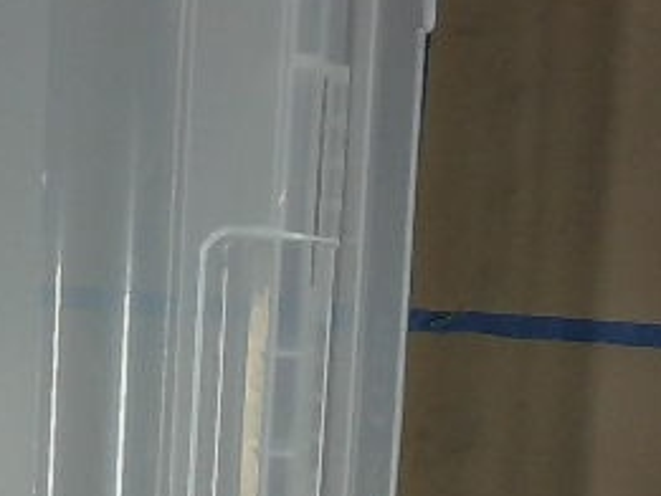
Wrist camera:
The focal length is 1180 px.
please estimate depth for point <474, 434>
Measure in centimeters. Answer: Around 49.8 cm.
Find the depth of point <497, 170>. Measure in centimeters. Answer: It's about 49.5 cm away.
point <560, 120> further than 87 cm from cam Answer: No
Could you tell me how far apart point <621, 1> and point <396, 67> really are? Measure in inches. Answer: Around 8.0 in.
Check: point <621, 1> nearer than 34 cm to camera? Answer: No
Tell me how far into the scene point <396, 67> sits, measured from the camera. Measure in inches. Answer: Roughly 12.8 in from the viewpoint.
